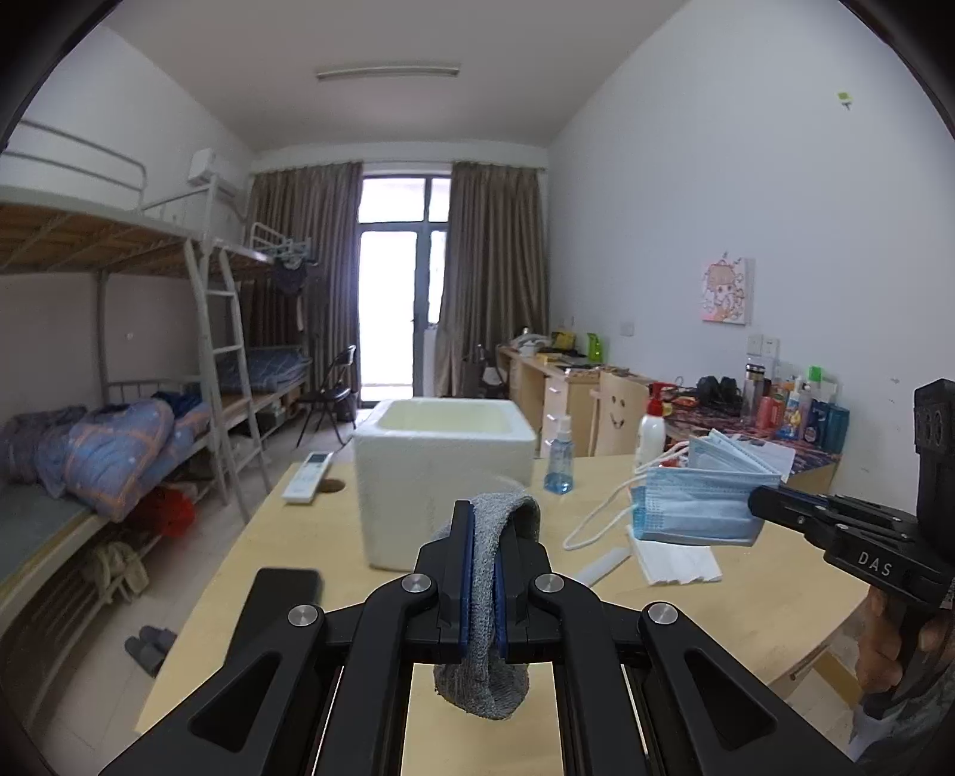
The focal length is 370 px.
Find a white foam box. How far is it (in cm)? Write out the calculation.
Location: (422, 453)
Opposite edges: (358, 488), (531, 473)
Apparent span = √((531 − 358)² + (488 − 473)²) = 174 px
True span ≈ 17.1 cm
Distance from the camera = focal length × true span ÷ apparent span = 370 × 17.1 ÷ 174 = 36.4 cm
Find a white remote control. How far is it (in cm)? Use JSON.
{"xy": [299, 491], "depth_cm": 50.2}
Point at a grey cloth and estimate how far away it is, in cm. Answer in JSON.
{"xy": [482, 680], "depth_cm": 7.7}
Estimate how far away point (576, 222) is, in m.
2.843
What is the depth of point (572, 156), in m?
2.764
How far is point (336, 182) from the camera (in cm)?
310.5
